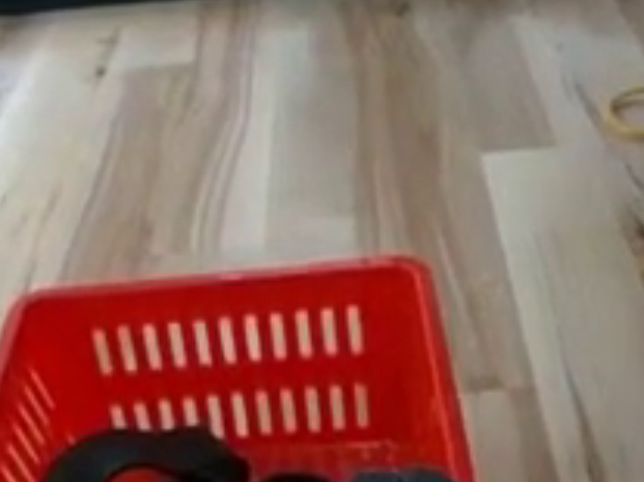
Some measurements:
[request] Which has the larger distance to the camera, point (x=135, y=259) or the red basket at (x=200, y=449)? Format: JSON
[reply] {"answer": "point (x=135, y=259)"}
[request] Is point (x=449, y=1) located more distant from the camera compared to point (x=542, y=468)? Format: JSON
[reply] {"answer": true}
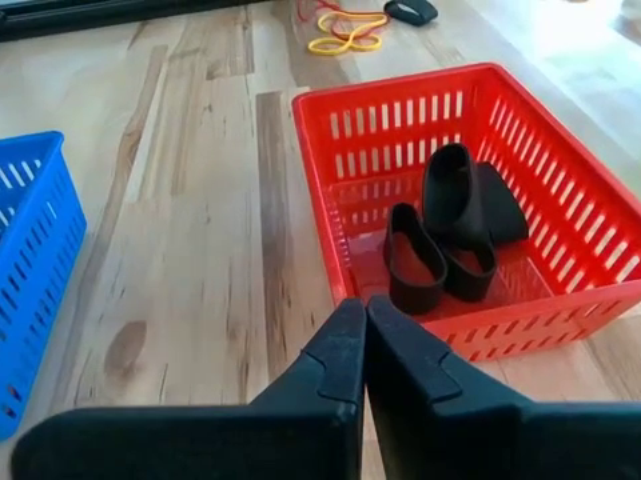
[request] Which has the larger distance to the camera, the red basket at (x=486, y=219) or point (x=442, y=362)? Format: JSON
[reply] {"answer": "red basket at (x=486, y=219)"}
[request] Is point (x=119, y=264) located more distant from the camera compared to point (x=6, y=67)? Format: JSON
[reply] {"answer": false}
